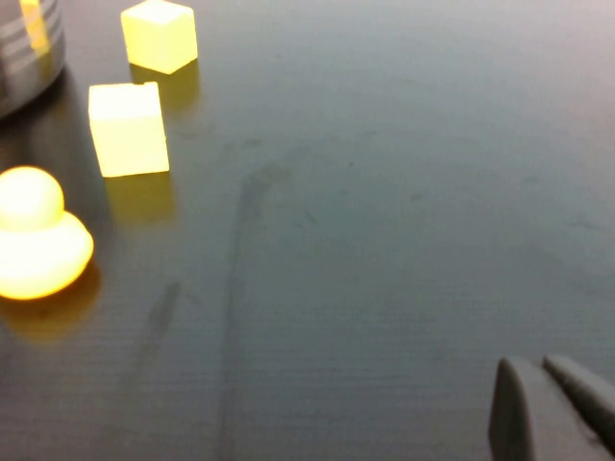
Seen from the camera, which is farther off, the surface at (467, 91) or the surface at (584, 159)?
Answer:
The surface at (467, 91).
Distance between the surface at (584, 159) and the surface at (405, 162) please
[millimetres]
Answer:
125mm.
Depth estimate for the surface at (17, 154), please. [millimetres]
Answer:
385mm.
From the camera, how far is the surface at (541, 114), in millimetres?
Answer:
448mm.
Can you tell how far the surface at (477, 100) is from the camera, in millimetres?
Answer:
460mm.
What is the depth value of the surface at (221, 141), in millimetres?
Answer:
405mm.
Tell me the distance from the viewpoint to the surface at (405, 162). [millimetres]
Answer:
396mm.
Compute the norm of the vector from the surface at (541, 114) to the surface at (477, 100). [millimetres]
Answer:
49mm.
